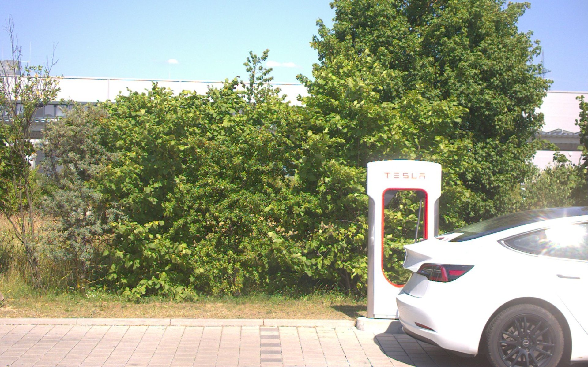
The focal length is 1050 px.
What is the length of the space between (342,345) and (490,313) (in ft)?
7.24

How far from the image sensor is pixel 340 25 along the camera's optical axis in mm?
17284

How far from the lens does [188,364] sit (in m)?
9.43

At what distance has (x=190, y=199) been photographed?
1323 cm

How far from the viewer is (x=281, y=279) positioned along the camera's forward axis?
1421 centimetres

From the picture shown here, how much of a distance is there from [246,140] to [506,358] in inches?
222

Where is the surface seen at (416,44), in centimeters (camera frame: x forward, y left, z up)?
(1614, -191, 206)

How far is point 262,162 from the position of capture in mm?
13626

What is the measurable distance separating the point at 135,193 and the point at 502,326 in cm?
576

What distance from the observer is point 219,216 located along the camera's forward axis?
1375 centimetres

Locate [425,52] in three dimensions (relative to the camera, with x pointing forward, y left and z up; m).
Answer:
(15.48, -1.97, 1.87)

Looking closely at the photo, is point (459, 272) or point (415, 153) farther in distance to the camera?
point (415, 153)

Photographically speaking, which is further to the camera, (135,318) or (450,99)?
(450,99)

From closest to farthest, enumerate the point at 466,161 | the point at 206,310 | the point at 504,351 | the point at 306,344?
1. the point at 504,351
2. the point at 306,344
3. the point at 206,310
4. the point at 466,161

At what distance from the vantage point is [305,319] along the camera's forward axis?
1185cm

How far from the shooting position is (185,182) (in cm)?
1321

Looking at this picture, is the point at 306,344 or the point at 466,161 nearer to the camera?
the point at 306,344

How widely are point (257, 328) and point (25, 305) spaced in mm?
3243

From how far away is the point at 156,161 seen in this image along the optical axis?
13.3m

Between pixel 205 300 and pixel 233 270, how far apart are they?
0.59m

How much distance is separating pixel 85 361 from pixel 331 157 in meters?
4.70

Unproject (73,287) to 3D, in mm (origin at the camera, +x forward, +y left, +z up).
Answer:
(14022, 2914, -1437)

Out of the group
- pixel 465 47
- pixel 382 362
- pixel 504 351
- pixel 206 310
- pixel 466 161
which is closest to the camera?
pixel 504 351
